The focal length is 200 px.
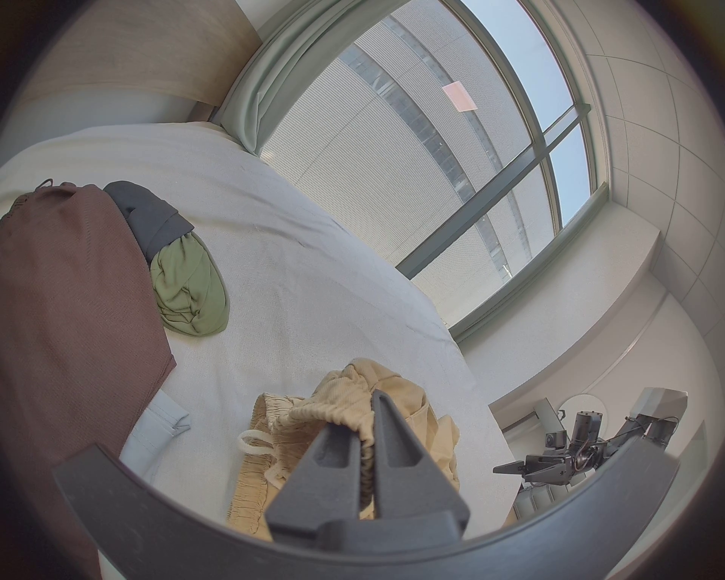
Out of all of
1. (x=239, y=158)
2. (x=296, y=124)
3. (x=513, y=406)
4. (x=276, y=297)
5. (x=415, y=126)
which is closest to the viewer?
(x=276, y=297)

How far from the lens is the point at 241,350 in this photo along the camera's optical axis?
223mm

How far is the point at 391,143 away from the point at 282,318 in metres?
1.191

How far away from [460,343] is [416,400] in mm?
2173

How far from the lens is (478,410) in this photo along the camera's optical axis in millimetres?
702

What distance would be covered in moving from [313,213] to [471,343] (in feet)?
6.396

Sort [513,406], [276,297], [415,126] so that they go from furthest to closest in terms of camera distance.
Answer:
[513,406] → [415,126] → [276,297]

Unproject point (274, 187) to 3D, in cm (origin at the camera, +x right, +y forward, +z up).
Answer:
(-35.0, 68.2, 40.9)

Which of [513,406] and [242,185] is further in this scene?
[513,406]

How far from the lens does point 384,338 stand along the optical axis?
53.3 cm

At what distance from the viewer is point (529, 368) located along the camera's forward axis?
139.0cm

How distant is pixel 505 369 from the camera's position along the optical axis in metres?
1.536

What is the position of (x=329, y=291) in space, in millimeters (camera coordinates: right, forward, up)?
(-83, 485, -4)

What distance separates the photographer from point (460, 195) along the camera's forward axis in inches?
51.17

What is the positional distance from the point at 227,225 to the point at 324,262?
0.294m

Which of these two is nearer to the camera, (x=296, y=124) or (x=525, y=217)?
(x=296, y=124)

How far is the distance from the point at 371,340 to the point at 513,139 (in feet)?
5.991

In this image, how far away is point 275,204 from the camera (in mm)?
580

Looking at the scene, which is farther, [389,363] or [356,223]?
[356,223]

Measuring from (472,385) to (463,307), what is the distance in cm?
116.0

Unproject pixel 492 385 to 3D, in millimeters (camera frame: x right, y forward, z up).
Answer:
(1250, 1558, -918)

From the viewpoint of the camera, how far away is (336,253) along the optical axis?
707 mm

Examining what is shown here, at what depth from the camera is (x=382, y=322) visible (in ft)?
1.961
